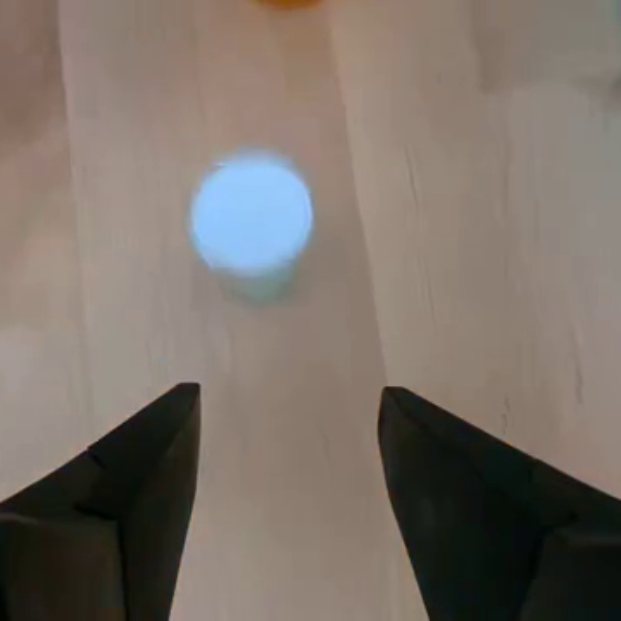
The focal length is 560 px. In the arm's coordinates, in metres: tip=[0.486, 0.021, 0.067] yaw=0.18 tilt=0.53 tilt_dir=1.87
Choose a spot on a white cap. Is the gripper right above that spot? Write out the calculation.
White cap: at (254, 204)
Going straight down, the gripper lands at: (290, 414)
Gap right in the image: about -0.008 m
Gap up in the image: about 0.047 m
Image right, in the arm's axes = (cos(yaw), sin(yaw)) = (cos(0.18), sin(0.18)) = (0.984, 0.179)
Image up, in the arm's axes = (-sin(yaw), cos(yaw)) = (-0.179, 0.984)
Move = gap right * image right + gap up * image up = -0.008 * (0.984, 0.179) + 0.047 * (-0.179, 0.984) = (-0.016, 0.045) m
New position = tip + move = (0.486, 0.021) + (-0.016, 0.045) = (0.470, 0.066) m
Distance to move = sqrt((-0.016)^2 + 0.045^2) = 0.048 m
Lined up (within 0.02 m)? 0.048 >= 0.02, so no
